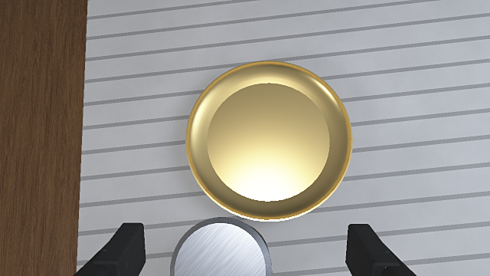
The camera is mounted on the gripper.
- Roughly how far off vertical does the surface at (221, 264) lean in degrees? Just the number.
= 90
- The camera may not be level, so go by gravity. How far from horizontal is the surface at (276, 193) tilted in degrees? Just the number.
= 0
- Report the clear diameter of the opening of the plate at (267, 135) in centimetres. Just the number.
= 17
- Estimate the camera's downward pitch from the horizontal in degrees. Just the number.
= 74
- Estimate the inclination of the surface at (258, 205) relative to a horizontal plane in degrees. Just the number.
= 22
